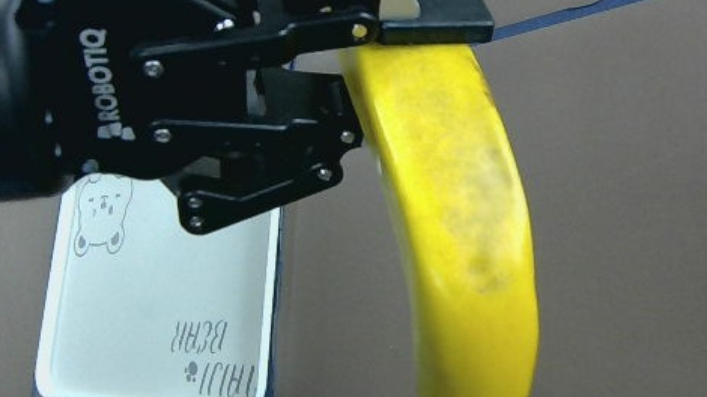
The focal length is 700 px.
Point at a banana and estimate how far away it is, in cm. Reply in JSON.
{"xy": [427, 115], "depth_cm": 20.8}
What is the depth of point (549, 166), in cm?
48.1
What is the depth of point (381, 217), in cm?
55.8
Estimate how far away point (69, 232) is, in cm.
82.8
